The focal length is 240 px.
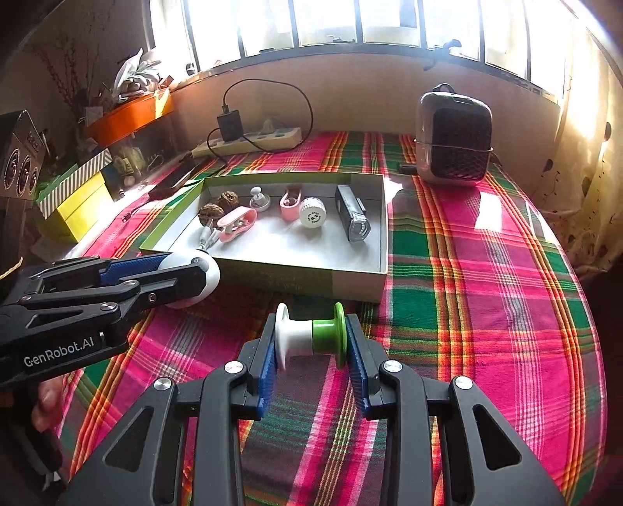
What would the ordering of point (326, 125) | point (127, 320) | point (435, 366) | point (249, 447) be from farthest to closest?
point (326, 125)
point (435, 366)
point (249, 447)
point (127, 320)

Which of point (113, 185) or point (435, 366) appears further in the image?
point (113, 185)

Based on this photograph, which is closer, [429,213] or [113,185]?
[429,213]

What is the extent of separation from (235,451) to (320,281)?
133mm

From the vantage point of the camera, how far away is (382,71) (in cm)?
37.1

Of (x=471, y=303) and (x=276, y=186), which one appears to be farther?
(x=276, y=186)

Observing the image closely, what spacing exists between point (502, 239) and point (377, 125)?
15.47 inches

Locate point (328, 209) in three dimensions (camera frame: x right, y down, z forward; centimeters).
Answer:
(2.1, -5.9, 26.7)

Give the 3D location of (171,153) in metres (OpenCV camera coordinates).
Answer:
(-0.402, -0.313, 0.558)

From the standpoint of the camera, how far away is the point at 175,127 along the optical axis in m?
0.537

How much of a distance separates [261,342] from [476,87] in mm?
605

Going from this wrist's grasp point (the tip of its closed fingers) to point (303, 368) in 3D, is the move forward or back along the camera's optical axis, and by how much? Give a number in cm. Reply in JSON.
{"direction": "forward", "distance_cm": 2.1}

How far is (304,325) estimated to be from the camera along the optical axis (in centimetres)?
10.3

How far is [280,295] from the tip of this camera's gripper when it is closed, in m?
0.070

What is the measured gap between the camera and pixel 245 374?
7.5 centimetres

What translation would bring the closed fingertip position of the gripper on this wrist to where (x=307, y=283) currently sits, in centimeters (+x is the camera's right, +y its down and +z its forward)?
(-0.3, -2.0, 4.8)

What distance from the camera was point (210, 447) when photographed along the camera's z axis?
0.042 meters

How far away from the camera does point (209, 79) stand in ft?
1.467

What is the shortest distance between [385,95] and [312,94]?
163 millimetres

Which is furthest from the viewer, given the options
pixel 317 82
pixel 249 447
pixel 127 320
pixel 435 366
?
pixel 317 82

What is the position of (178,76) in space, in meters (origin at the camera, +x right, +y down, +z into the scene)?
(-0.357, -0.503, 0.429)

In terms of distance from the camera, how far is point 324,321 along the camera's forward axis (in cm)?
10.6

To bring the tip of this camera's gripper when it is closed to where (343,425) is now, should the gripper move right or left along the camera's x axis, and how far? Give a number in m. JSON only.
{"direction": "right", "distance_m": 0.019}

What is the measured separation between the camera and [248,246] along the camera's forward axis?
0.790ft

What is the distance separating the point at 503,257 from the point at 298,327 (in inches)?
9.04

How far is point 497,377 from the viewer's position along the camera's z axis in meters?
0.117

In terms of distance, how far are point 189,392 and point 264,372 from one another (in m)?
0.028
